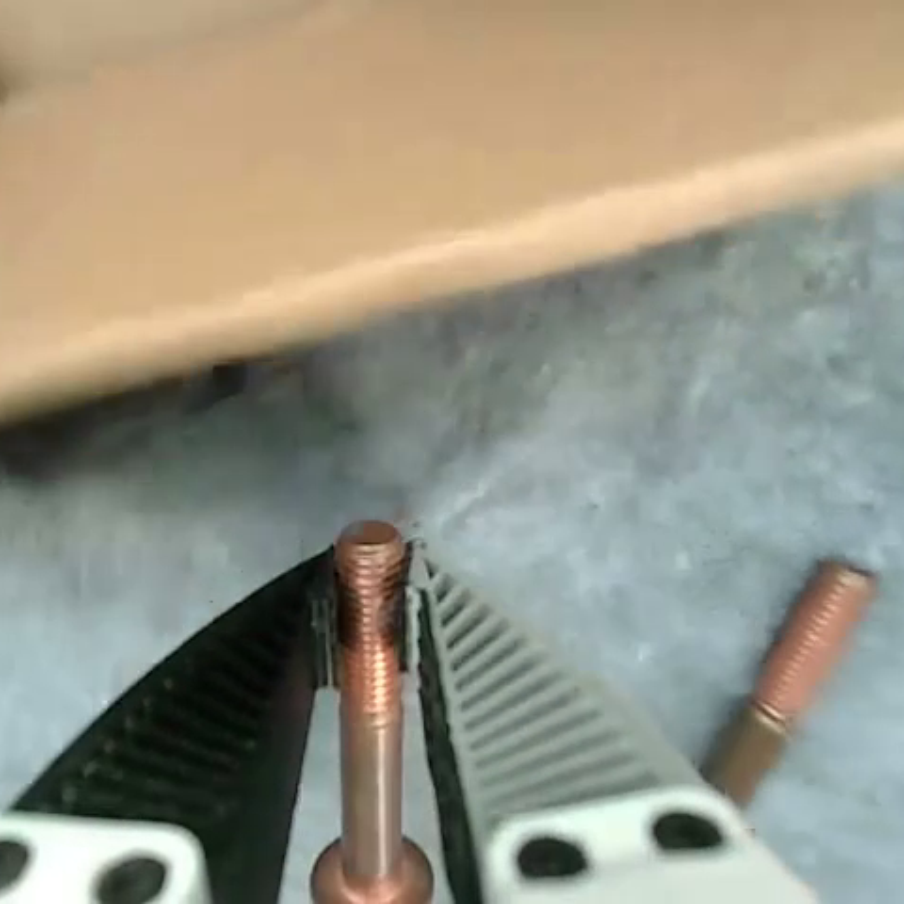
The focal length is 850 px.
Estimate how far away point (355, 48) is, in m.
0.097
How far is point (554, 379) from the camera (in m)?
0.123
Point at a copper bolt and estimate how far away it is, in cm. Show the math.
Position in the image: (831, 607)
Opposite edges: (764, 666), (817, 695)
Size in the image = sqrt((817 - 764)^2 + (695 - 666)^2) = 60 px
True size ≈ 1.0 cm
Distance from the camera = focal length * true size / size in the image = 850 * 1.0 / 60 = 14.2 cm
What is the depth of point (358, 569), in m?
0.116
